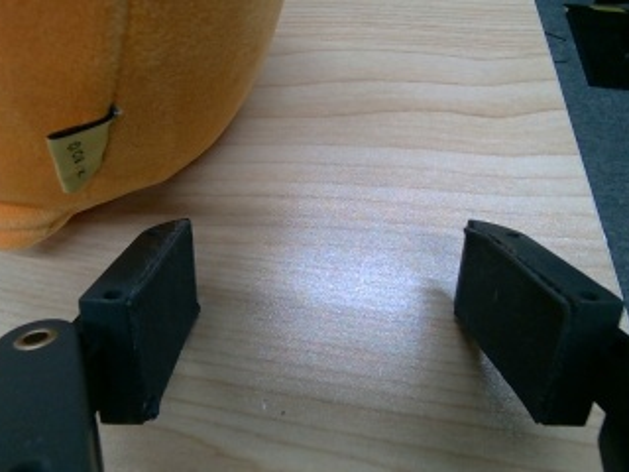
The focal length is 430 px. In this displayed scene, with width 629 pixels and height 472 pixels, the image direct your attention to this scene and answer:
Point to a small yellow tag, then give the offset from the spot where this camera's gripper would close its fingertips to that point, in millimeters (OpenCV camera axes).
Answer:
(77,152), offset (-41, -20, -46)

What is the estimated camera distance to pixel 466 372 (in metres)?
0.101

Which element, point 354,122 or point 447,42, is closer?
point 354,122

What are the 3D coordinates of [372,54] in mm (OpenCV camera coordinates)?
(20, -64, 152)

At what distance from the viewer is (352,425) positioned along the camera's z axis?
0.094 meters

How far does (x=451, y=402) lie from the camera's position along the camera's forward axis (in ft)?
0.321

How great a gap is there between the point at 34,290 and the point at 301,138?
85mm

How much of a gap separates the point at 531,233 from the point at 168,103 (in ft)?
0.327

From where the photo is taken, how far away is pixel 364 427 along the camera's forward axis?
0.094 metres

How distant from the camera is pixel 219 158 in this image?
12.7 centimetres

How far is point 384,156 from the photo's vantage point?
130 millimetres

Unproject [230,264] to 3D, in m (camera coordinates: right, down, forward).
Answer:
(-0.022, 0.007, 0.111)

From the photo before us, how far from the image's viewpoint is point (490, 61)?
0.502 feet

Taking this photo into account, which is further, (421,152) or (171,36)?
(421,152)

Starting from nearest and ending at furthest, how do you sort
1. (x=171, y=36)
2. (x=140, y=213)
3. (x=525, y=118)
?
(x=171, y=36) → (x=140, y=213) → (x=525, y=118)

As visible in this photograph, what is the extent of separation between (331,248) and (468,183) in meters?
0.046

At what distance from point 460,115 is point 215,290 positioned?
9.5cm

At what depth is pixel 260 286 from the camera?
0.108m
